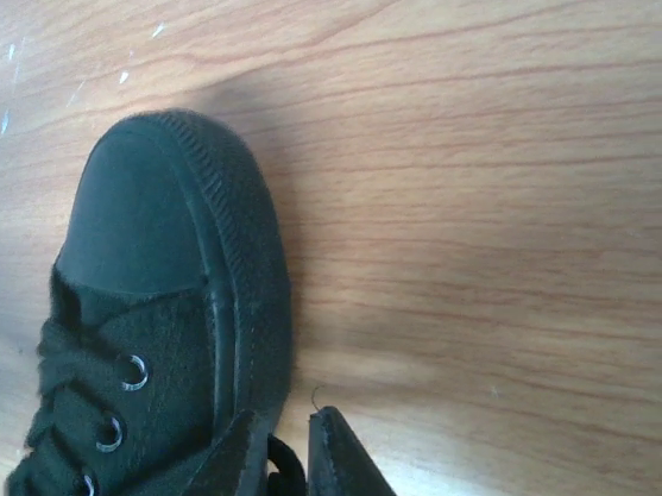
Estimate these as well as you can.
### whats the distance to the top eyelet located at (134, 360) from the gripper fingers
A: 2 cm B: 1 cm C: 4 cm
C: 4 cm

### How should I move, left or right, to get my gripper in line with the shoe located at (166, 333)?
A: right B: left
B: left

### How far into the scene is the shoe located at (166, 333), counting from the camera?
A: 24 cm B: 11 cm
B: 11 cm

